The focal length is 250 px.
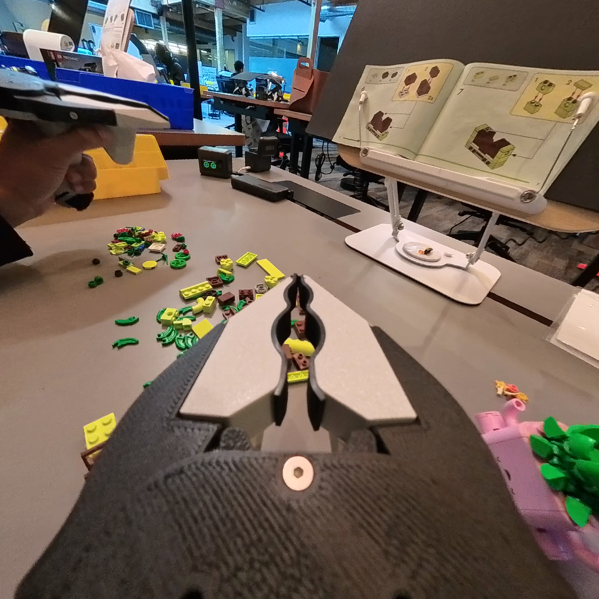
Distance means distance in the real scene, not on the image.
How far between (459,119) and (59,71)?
100.2cm

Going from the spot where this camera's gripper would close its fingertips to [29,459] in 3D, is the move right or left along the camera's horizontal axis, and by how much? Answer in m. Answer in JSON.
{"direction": "left", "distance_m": 0.162}

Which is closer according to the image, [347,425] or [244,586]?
[244,586]

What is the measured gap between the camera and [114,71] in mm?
743

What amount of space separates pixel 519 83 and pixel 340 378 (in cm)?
36.1

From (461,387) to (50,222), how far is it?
564 millimetres

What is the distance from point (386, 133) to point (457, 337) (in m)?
0.268

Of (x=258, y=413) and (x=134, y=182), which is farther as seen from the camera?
(x=134, y=182)

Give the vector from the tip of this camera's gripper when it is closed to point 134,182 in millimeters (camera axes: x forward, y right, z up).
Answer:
(315, -308, 203)

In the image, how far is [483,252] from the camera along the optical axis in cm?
47.7

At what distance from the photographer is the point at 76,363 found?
0.202 m

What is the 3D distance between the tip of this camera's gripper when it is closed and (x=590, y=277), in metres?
2.006

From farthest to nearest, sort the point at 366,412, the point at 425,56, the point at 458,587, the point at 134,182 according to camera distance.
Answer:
the point at 134,182
the point at 425,56
the point at 366,412
the point at 458,587

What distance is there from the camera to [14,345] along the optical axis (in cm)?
20.7

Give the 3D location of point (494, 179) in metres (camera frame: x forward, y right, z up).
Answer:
(0.254, 0.198, 0.121)

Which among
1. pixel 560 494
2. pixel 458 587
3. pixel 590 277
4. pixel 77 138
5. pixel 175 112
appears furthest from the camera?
pixel 590 277

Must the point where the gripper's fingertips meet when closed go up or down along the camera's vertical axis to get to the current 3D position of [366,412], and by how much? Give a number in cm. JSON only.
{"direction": "down", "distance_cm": 4.4}

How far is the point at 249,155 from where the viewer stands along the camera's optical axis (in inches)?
28.01

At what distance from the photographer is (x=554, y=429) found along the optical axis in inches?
5.46

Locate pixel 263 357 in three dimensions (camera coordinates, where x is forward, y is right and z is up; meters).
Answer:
(0.081, -0.012, -0.019)

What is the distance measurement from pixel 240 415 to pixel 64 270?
13.56 inches

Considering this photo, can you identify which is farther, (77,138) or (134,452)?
(77,138)

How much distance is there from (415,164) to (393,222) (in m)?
0.164

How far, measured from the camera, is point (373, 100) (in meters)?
0.343

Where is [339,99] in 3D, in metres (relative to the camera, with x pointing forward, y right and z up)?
(0.377, 0.060, 0.300)

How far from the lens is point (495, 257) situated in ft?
1.541

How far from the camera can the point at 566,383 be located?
24.9 centimetres
